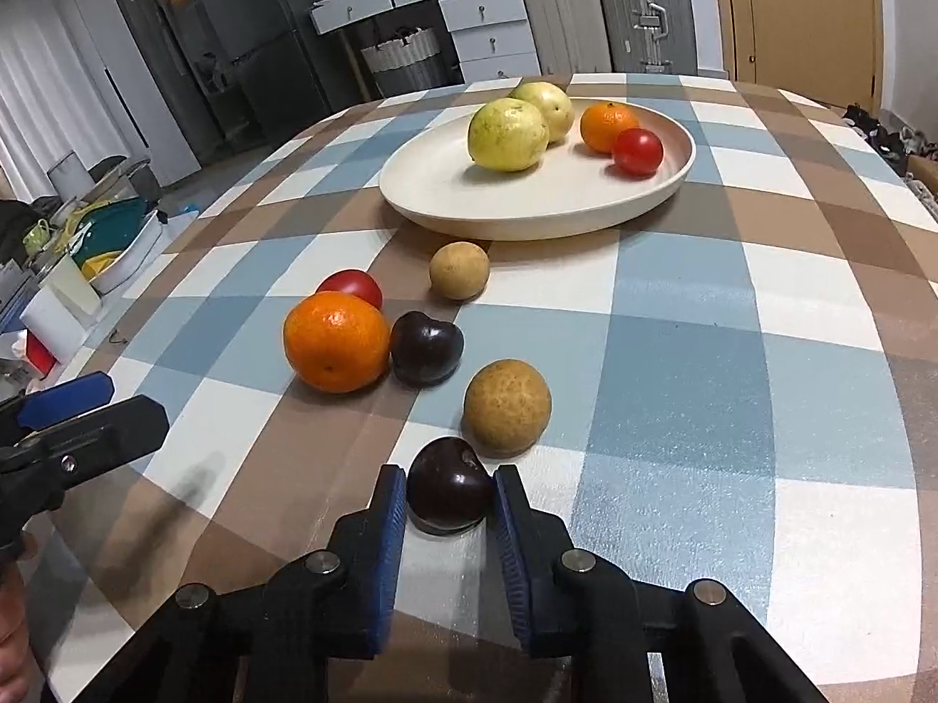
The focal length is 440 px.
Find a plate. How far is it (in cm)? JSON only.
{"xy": [574, 193], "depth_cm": 21.8}
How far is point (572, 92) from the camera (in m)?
0.36
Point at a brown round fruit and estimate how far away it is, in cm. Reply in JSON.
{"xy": [507, 408], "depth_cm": 12.0}
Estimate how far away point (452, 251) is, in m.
0.17
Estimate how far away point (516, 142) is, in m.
0.22
